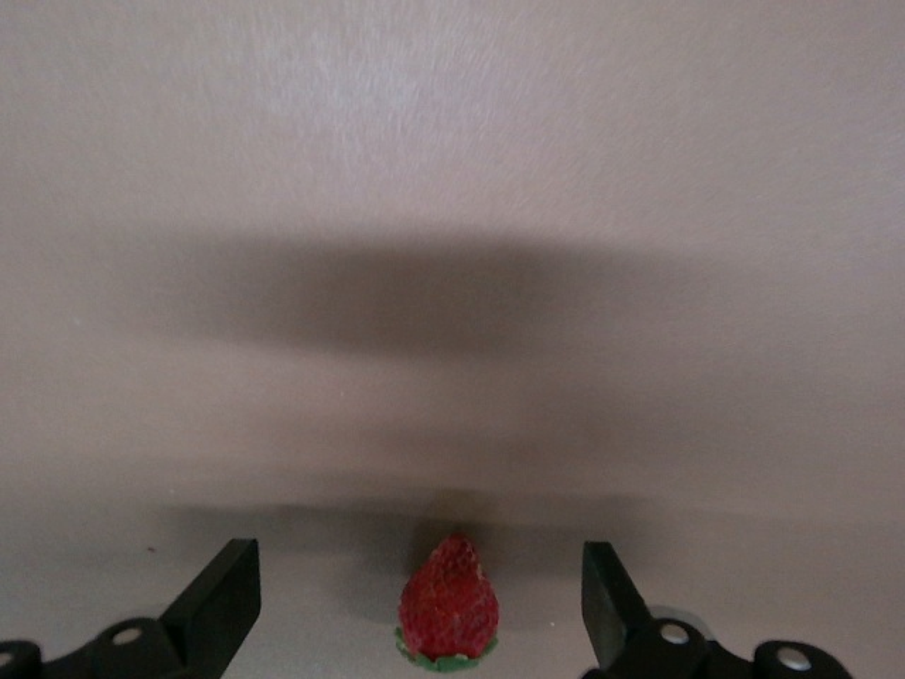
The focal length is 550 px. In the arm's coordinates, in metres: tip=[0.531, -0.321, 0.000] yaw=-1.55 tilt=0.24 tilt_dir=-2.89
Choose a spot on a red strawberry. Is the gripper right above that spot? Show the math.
Red strawberry: at (447, 607)
Spot straight below the gripper: (422, 552)
Error right in the picture ≈ 0.007 m
Error up in the picture ≈ -0.004 m
Picture right, in the arm's axes = (cos(yaw), sin(yaw)) = (cos(-1.55), sin(-1.55)) = (0.021, -1.000)
Picture up, in the arm's axes = (-sin(yaw), cos(yaw)) = (1.000, 0.021)
Move = error right * picture right + error up * picture up = 0.007 * (0.021, -1.000) + (-0.004) * (1.000, 0.021) = (-0.004, -0.007) m
Goal = tip + move = (0.531, -0.321) + (-0.004, -0.007) = (0.527, -0.328) m
Distance to move = sqrt((-0.004)^2 + (-0.007)^2) = 0.008 m
Lined up (within 0.02 m)? 0.008 < 0.02, so yes
